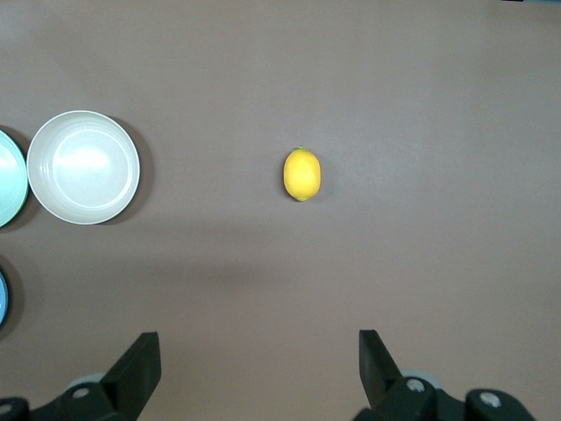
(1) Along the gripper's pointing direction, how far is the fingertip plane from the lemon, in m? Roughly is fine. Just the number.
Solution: 0.40
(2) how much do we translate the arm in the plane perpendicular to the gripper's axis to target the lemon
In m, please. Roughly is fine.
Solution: right by 0.05; up by 0.08
